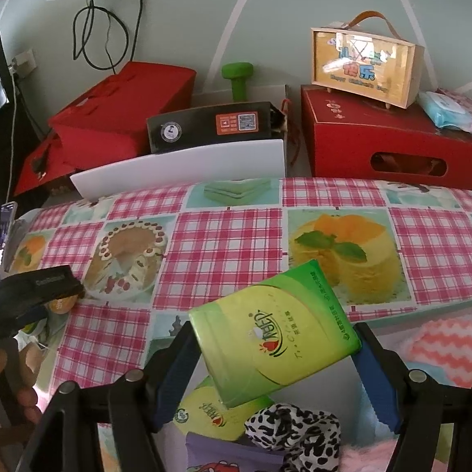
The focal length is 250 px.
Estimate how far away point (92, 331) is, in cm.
20.8
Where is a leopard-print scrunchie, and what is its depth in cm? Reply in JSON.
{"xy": [297, 432], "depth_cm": 11.3}
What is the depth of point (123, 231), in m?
0.28
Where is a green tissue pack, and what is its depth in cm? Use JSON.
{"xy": [273, 337], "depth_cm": 9.9}
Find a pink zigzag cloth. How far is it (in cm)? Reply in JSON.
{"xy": [453, 348], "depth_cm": 14.8}
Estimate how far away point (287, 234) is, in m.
0.26
